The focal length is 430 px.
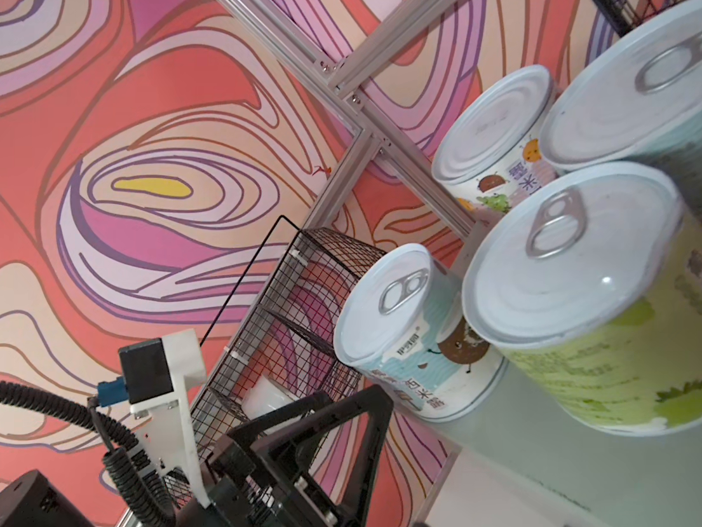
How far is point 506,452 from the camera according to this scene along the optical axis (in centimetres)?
21.1

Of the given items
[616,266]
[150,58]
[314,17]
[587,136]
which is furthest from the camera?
[314,17]

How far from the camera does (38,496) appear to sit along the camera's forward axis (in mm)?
166

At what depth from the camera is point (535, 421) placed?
8.29 inches

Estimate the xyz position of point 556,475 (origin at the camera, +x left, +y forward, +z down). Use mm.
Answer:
(-83, 188, 83)

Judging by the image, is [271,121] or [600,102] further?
[271,121]

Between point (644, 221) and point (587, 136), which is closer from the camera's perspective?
point (644, 221)

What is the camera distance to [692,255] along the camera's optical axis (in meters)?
0.150

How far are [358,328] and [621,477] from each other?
0.132 m

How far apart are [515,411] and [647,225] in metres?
0.104

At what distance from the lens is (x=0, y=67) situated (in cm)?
46.1

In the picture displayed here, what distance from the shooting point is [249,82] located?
609mm

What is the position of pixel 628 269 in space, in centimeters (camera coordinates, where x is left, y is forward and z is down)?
(-8.3, 15.0, 0.3)

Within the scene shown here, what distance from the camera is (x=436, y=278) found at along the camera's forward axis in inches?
9.11

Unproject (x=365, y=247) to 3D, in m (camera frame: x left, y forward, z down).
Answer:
(-0.015, 0.677, -0.020)

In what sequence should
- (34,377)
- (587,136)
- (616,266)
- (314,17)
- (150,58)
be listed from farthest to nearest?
(314,17) → (150,58) → (34,377) → (587,136) → (616,266)

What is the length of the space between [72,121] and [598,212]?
0.562m

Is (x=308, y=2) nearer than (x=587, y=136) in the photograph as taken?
No

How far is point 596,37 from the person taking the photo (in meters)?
0.459

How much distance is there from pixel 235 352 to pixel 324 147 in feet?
1.039

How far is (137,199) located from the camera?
0.529 metres

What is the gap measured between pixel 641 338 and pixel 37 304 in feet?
1.878

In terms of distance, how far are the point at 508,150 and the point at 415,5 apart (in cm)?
28.6
